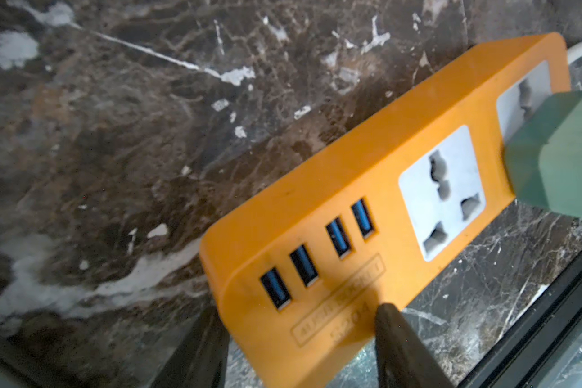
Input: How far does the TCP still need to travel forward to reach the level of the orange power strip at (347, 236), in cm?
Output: 0.6 cm
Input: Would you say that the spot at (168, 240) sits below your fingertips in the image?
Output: No
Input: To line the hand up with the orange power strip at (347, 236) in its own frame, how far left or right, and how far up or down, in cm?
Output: Right 1.5 cm / up 2.8 cm
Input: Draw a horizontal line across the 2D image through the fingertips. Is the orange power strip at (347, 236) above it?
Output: Yes
